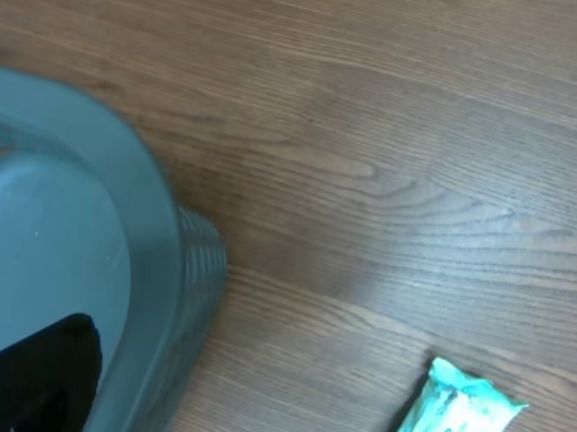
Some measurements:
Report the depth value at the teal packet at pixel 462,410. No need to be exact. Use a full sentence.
Along the camera's viewing axis, the teal packet at pixel 462,410 is 15 in out.

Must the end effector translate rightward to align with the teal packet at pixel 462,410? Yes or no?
yes

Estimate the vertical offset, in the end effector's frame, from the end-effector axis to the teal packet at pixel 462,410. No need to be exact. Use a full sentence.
Viewed through the wrist-mounted camera, the teal packet at pixel 462,410 is displaced vertically from the gripper's boresight by 11 in down.

